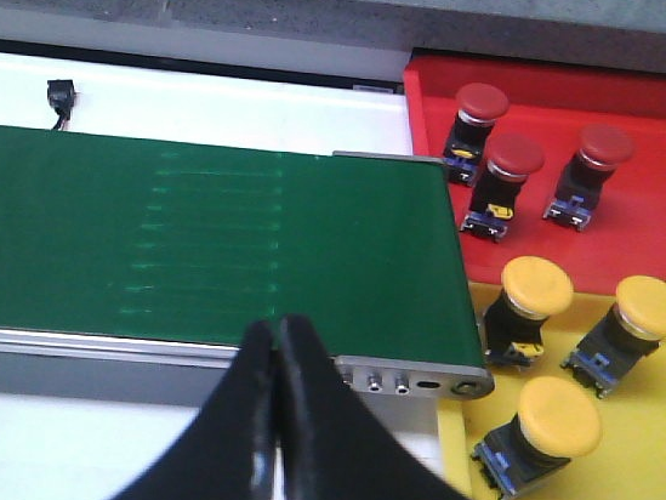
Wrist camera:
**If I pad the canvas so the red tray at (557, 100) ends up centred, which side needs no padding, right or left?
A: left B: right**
A: left

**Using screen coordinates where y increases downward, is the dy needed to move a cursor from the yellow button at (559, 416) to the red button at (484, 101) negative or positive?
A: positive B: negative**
B: negative

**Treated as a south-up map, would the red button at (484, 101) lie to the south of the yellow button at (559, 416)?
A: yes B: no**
A: yes

